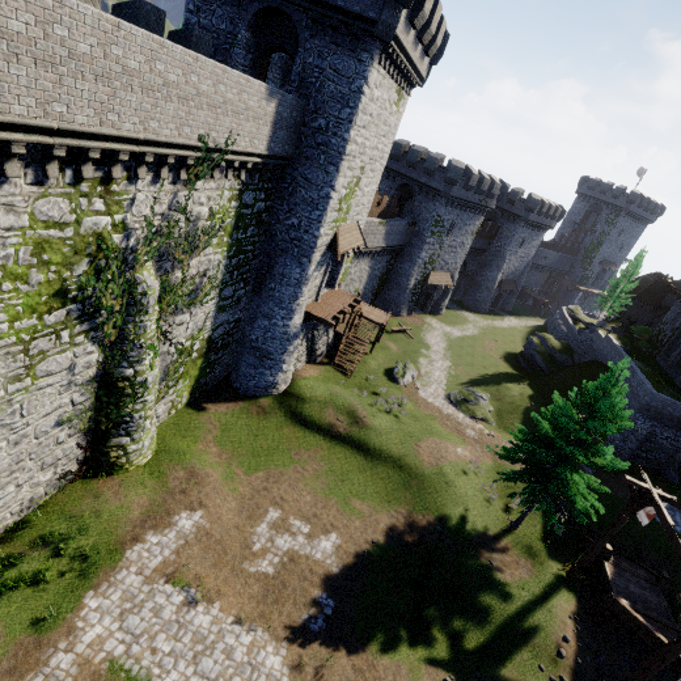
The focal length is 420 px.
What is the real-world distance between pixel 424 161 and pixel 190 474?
38193 mm

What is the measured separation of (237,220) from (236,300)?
5.08 m

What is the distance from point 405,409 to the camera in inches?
1231

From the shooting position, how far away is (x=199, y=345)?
22.2 meters

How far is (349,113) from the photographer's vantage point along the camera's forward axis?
20314 mm

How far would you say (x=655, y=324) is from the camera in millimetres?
48365

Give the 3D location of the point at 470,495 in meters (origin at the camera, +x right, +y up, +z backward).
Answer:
(7.78, -9.24, -24.28)

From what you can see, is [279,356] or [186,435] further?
[279,356]

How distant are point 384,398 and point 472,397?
30.7ft

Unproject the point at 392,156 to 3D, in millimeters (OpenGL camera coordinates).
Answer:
(5790, 20104, -46369)

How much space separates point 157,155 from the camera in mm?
14023

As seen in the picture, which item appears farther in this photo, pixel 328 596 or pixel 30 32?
pixel 328 596

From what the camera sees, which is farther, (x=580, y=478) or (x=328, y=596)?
(x=580, y=478)

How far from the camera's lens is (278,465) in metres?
22.7

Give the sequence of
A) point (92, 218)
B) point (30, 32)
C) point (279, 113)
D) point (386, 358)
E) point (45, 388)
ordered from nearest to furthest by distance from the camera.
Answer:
point (30, 32) < point (92, 218) < point (45, 388) < point (279, 113) < point (386, 358)

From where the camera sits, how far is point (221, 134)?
51.7ft

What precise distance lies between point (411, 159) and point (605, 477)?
114 feet

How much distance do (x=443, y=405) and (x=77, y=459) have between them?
2585 cm

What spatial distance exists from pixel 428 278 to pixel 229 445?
109ft

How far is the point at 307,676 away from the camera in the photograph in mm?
13798

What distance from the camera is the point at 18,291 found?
1156 cm

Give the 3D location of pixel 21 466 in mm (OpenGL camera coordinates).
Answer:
(-10553, -4226, -14304)

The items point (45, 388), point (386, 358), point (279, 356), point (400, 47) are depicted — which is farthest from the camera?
point (386, 358)
